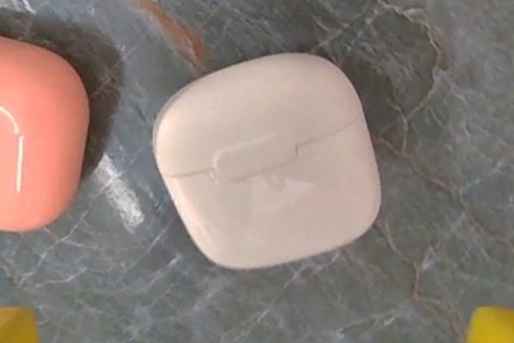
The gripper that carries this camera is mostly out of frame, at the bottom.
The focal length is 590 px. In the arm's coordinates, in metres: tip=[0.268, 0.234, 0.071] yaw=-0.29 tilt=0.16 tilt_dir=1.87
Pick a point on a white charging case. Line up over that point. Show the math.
White charging case: pixel (262, 145)
Spot straight below the gripper: (266, 224)
Gap right in the picture: about -0.001 m
Gap up in the picture: about 0.018 m
Picture right, in the arm's axes = (cos(yaw), sin(yaw)) = (cos(-0.29), sin(-0.29)) = (0.958, -0.286)
Picture up, in the arm's axes = (-sin(yaw), cos(yaw)) = (0.286, 0.958)
Move = gap right * picture right + gap up * picture up = -0.001 * (0.958, -0.286) + 0.018 * (0.286, 0.958) = (0.004, 0.018) m
Goal = tip + move = (0.268, 0.234) + (0.004, 0.018) = (0.272, 0.252) m
Length of the move = sqrt(0.004^2 + 0.018^2) = 0.018 m
Already lined up (within 0.02 m)? 0.018 < 0.02, so yes
